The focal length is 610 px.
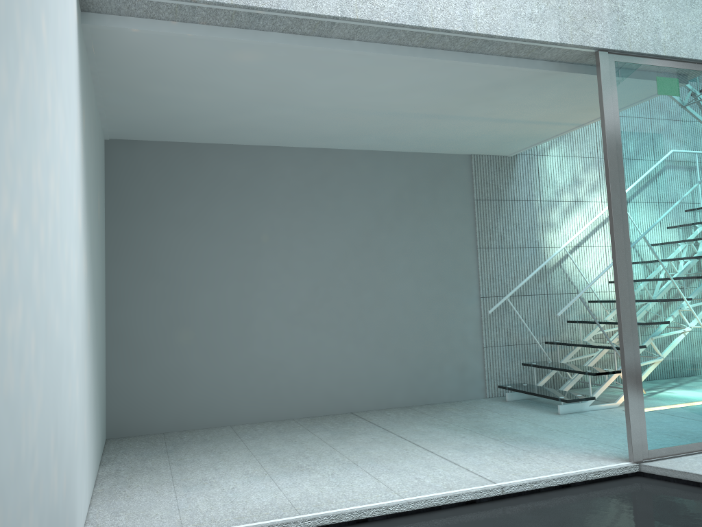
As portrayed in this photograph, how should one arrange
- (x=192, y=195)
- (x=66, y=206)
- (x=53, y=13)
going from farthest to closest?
(x=192, y=195)
(x=66, y=206)
(x=53, y=13)

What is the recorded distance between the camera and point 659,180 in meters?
3.15

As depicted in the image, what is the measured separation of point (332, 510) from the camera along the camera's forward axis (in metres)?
2.42

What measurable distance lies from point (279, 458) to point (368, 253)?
73.3 inches

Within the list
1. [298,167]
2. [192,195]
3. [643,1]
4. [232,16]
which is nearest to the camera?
[232,16]

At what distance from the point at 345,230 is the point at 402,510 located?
2.49 metres

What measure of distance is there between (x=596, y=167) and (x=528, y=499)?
3675 mm

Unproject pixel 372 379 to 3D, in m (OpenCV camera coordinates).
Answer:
(0.16, 1.04, 4.61)

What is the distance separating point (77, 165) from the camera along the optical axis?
7.46 feet

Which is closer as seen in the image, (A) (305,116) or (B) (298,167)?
(A) (305,116)

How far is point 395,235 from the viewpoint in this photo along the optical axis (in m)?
4.79

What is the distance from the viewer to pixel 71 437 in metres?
1.98

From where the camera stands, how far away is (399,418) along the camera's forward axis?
13.9 feet

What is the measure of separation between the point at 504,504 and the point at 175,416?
2394mm

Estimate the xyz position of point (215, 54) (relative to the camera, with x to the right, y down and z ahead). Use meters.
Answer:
(-0.63, -0.88, 2.84)

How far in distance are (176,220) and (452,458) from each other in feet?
7.95

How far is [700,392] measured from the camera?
309 cm

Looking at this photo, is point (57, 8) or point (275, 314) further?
point (275, 314)

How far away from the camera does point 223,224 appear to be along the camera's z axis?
171 inches

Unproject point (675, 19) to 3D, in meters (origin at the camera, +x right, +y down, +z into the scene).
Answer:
(1.74, -1.20, 3.26)

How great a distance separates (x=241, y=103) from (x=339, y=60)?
32.3 inches

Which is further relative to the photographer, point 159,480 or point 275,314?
point 275,314

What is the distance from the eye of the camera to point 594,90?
3.58 m
